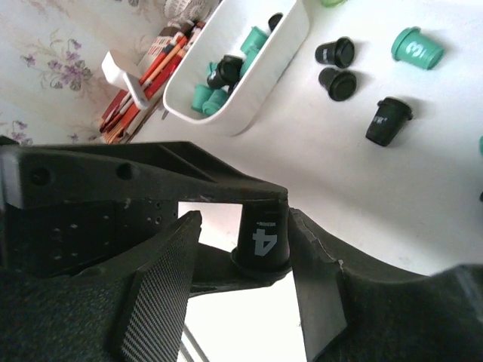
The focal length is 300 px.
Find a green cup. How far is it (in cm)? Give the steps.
Position in the image: (413, 48)
Edges: (397, 36), (434, 66)
Size in pixels = sqrt((434 - 397)^2 + (66 - 36)^2) = 48 px
Actual size ≈ 4.8 cm
Distance from the camera = focal length * actual size / size in pixels = 300 * 4.8 / 48 = 30.0 cm
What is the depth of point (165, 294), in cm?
9.0
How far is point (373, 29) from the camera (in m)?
0.37
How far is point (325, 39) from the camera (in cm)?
41.2
